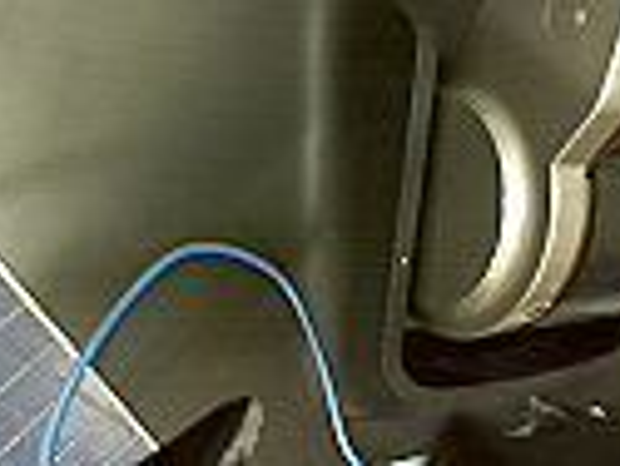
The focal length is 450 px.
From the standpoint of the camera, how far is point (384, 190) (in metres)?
0.203

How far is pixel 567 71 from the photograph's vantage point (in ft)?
0.492

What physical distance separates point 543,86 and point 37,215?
7.64 inches

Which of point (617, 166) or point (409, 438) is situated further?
point (409, 438)

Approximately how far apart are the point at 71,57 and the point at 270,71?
0.264 ft

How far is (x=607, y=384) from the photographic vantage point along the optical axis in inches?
12.99

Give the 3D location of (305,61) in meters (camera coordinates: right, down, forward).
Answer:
(-0.002, -0.080, 0.210)

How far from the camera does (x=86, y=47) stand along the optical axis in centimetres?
17.6

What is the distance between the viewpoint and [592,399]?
0.325m

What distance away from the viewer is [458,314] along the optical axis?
0.622 ft

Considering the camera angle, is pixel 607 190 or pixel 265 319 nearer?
pixel 607 190

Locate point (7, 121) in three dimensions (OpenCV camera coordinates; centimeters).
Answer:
(-11.3, -4.2, 16.7)

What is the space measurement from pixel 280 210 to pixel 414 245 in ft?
0.217

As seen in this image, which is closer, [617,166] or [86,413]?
[617,166]

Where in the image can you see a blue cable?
(210, 250)

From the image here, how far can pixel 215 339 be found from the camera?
8.12 inches

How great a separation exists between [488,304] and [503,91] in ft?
0.272

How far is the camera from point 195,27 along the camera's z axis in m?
0.191
